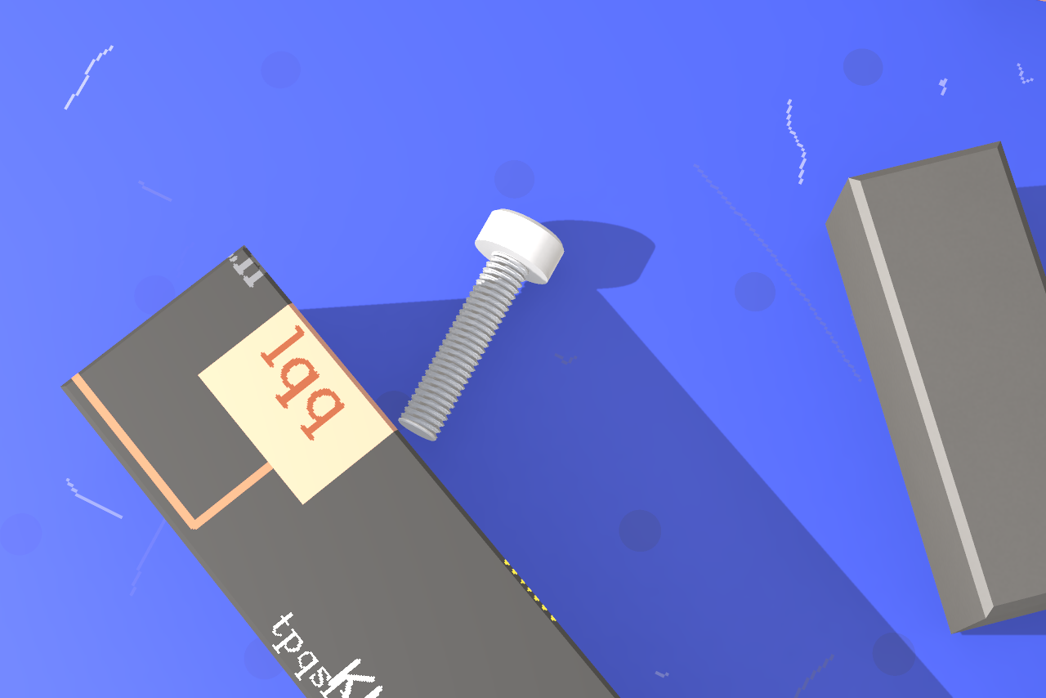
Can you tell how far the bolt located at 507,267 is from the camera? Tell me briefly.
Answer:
Approximately 34.9 cm.
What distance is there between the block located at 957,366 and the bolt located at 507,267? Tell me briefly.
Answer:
Around 8.2 cm, point to point.
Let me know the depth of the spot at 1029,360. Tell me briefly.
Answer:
32.6 cm.
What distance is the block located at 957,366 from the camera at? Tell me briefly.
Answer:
Depth: 32.6 cm.
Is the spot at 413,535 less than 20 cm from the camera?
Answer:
Nope.
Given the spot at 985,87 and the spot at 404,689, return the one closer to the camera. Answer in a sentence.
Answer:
The spot at 404,689 is nearer the lens.
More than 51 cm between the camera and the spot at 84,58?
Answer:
Nope.
